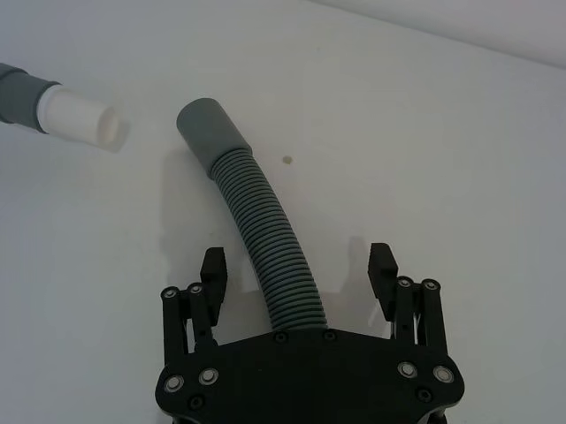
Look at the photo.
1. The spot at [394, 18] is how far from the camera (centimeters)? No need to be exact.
26 cm
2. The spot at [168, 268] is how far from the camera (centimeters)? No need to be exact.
17 cm
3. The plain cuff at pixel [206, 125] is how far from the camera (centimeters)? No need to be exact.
18 cm
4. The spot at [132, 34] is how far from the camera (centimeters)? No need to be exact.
23 cm
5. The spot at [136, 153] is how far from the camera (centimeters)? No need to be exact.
19 cm
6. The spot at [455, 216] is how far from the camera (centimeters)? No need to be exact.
19 cm
